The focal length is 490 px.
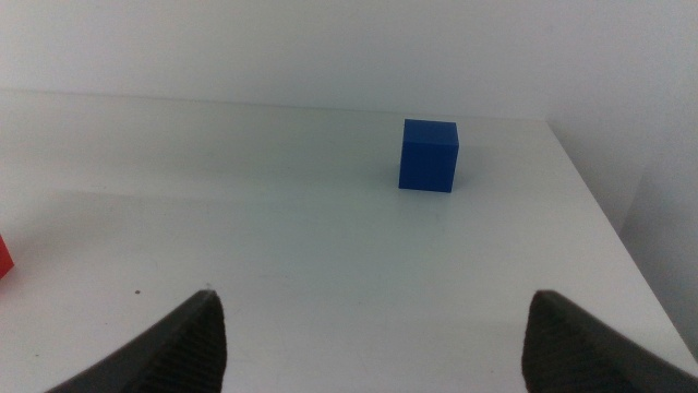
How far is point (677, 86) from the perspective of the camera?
599mm

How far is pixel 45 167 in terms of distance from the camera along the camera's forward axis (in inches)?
18.87

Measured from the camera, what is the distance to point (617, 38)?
1.893 feet

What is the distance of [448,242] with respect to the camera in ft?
1.353

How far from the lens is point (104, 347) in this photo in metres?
0.309

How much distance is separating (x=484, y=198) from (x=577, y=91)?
245mm

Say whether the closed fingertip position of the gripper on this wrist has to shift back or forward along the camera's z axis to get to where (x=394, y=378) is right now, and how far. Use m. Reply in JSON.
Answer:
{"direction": "forward", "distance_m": 0.181}

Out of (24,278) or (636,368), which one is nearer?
(636,368)

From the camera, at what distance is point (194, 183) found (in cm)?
47.2

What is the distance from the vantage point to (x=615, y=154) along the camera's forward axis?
652 millimetres

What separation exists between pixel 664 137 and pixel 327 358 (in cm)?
53.5

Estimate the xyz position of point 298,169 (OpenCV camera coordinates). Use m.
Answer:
(-0.052, -0.026, 0.505)

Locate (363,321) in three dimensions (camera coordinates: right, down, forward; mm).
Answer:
(10, 86, 336)

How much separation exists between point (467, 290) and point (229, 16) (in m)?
0.435

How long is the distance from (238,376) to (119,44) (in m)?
0.495

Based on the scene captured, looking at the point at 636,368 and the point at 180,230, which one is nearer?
the point at 636,368

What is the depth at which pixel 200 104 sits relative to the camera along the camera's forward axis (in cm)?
63.0

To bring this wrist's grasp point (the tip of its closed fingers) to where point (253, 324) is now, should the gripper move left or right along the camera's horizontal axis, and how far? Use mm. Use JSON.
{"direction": "left", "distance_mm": 71}

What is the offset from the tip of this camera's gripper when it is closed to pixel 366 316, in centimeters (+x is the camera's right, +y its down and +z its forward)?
(0.6, 5.2, 22.3)

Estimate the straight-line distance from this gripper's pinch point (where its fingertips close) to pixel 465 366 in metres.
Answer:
0.213

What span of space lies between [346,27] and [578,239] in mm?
355

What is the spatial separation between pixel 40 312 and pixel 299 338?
0.566 feet

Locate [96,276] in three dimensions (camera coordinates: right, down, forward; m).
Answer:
(-0.183, 0.059, 0.359)

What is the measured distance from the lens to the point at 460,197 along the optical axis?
47.4 centimetres

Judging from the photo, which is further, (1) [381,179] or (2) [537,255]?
(1) [381,179]

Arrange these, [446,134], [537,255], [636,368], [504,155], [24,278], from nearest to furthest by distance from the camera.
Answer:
[636,368]
[24,278]
[537,255]
[446,134]
[504,155]

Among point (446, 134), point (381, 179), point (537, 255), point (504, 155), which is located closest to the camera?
point (537, 255)
